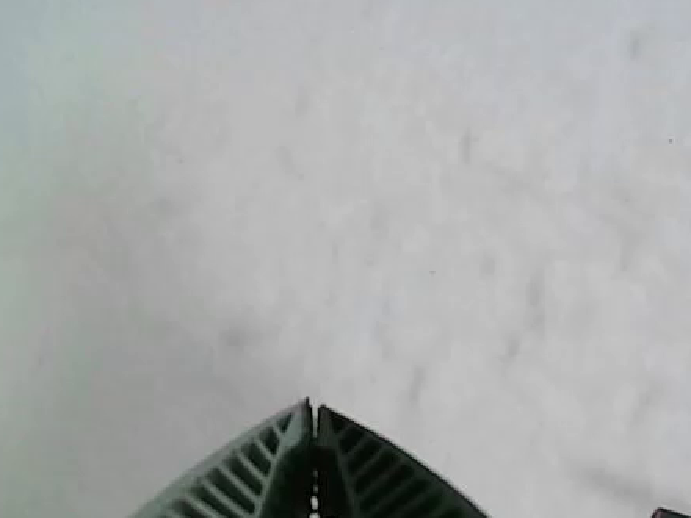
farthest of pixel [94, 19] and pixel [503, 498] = pixel [94, 19]
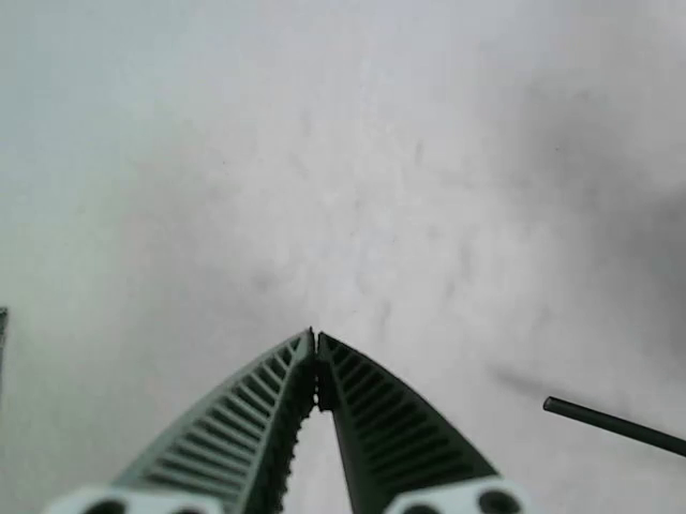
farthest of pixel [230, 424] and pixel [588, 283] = pixel [588, 283]
